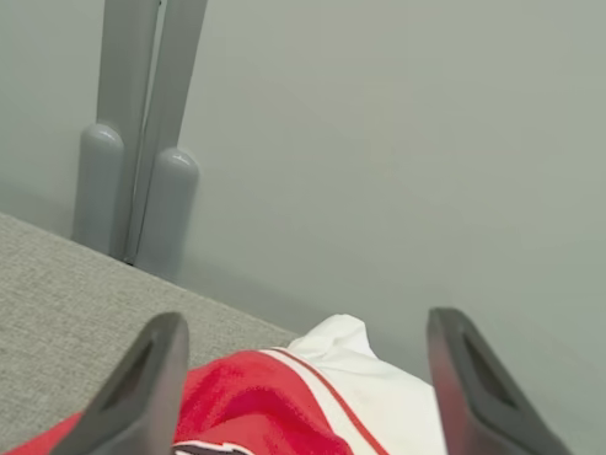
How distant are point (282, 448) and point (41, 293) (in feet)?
0.392

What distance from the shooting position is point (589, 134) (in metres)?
0.456

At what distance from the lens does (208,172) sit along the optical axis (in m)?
0.541

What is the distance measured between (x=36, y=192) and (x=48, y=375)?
41.7cm

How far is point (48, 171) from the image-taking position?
0.568m

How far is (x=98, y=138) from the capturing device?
0.528m

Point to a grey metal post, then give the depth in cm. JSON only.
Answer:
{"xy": [135, 85], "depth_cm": 50.3}

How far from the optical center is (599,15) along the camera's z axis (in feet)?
1.354

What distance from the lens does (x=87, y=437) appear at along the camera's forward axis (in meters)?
0.075

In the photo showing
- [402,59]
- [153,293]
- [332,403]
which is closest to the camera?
[332,403]

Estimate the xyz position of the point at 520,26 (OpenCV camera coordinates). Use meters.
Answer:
(0.147, -0.135, 0.425)

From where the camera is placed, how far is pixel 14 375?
0.206 meters

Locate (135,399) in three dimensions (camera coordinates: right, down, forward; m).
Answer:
(-0.023, 0.024, 0.082)

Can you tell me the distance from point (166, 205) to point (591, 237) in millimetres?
368

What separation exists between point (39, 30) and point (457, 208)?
0.366 m

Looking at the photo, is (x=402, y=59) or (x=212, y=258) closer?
(x=402, y=59)

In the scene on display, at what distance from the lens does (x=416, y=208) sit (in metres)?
0.518

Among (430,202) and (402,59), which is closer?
(402,59)
